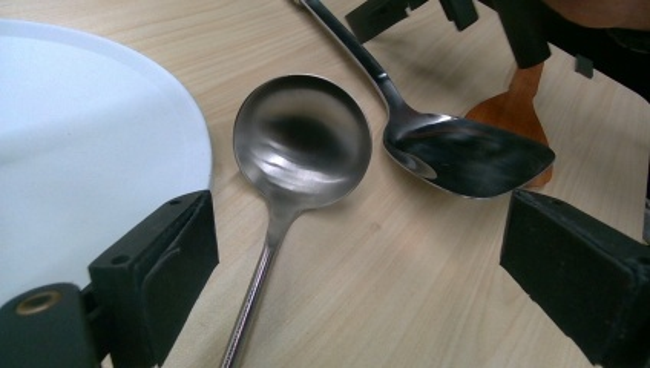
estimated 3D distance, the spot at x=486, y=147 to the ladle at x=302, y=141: 0.11 m
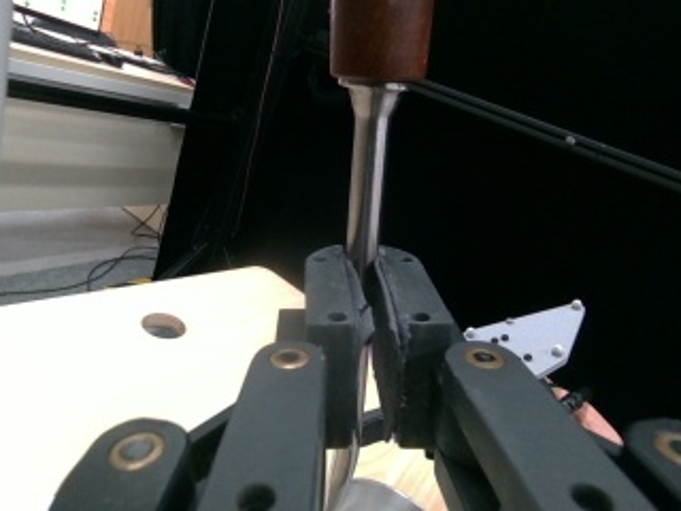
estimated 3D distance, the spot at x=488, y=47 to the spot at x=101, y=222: 1.65 m
